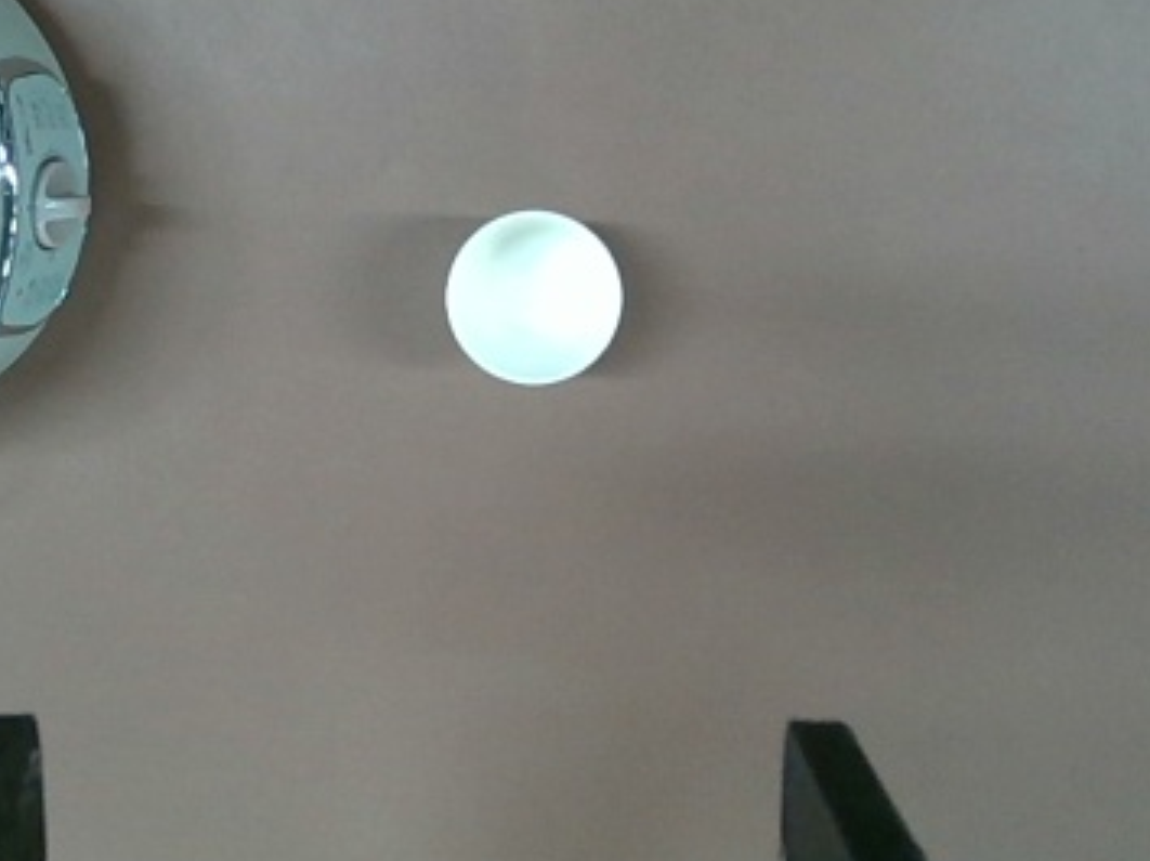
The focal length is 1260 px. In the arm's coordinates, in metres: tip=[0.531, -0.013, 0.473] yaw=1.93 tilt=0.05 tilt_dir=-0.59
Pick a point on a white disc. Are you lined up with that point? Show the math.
White disc: at (534, 300)
Going straight down, the gripper lands at: (507, 339)
Gap right in the image ≈ 0.013 m
Gap up in the image ≈ 0.017 m
Image right, in the arm's axes = (cos(yaw), sin(yaw)) = (cos(1.93), sin(1.93)) = (-0.352, 0.936)
Image up, in the arm's axes = (-sin(yaw), cos(yaw)) = (-0.936, -0.352)
Move = gap right × image right + gap up × image up = 0.013 × (-0.352, 0.936) + 0.017 × (-0.936, -0.352) = (-0.020, 0.006) m
Goal = tip + move = (0.531, -0.013) + (-0.020, 0.006) = (0.511, -0.007) m
Length of the move = √((-0.020)² + 0.006²) = 0.021 m
Lined up (within 0.02 m)? 0.021 ≥ 0.02, so no
